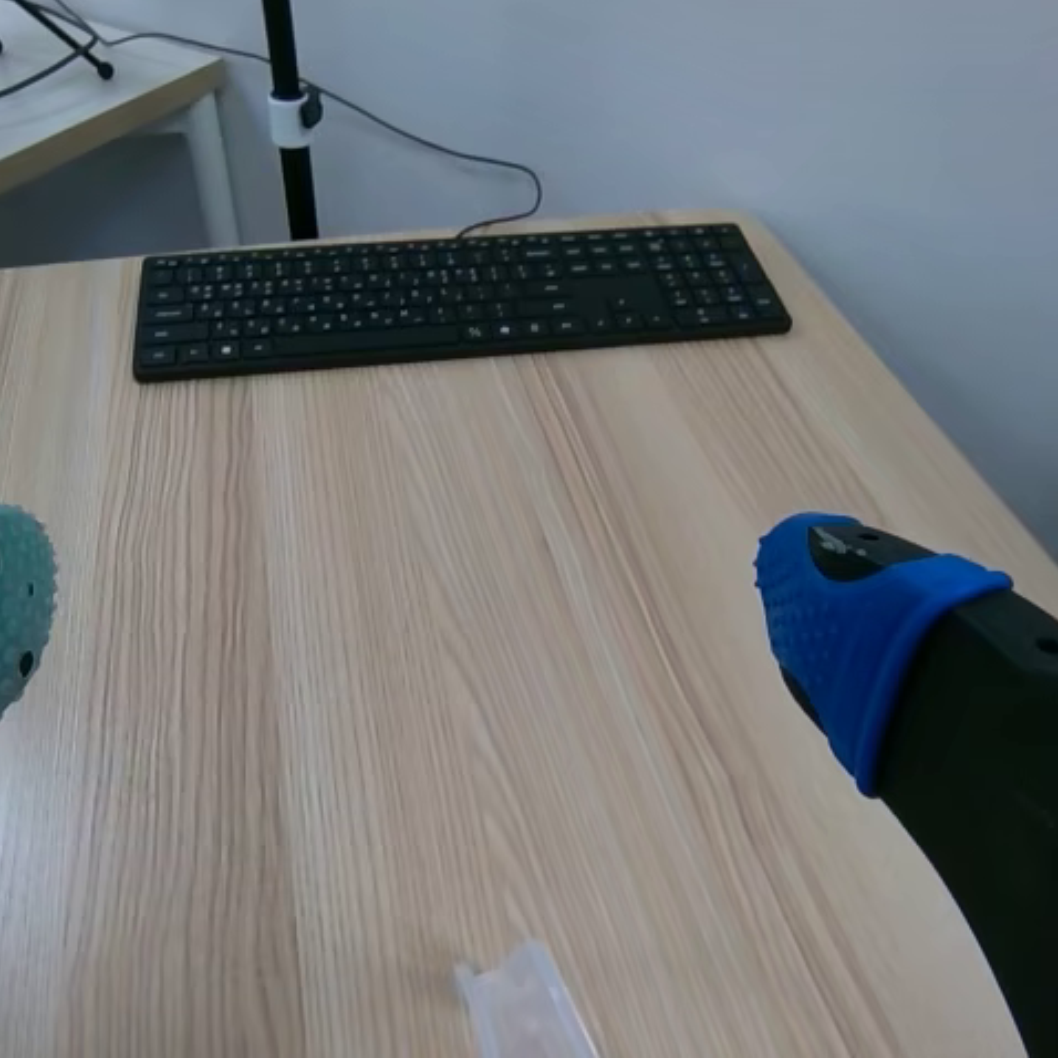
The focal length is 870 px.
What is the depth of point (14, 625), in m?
0.100
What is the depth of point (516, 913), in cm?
31.9
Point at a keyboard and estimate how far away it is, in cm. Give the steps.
Pixel: (426, 299)
Endpoints: (138, 320), (765, 273)
Size in pixels = √((765 − 138)² + (320 − 273)²) = 629 px
True size ≈ 41.4 cm
Depth = focal length × true size / size in pixels = 870 × 41.4 / 629 = 57.3 cm
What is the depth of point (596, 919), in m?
0.319
